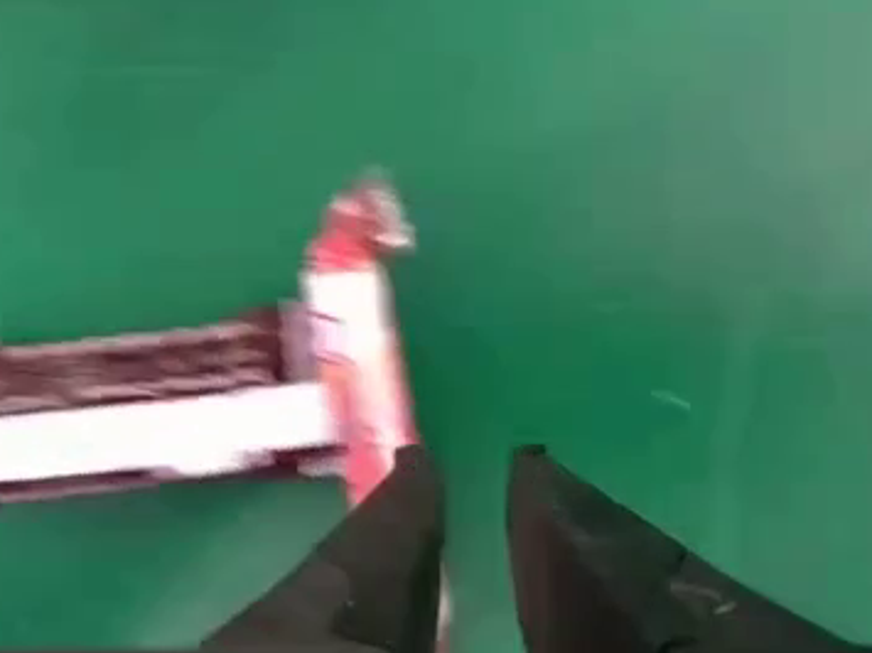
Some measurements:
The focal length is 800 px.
### To push the dark brown bar seen at 133,408 toward the pink-red bar seen at 354,349, should I put my hand on the left or right side of the dark brown bar seen at 133,408, as seen from the camera?
left

### Moving the dark brown bar seen at 133,408 only sideways to close the gap with the pink-red bar seen at 354,349, does it go left or right?
right

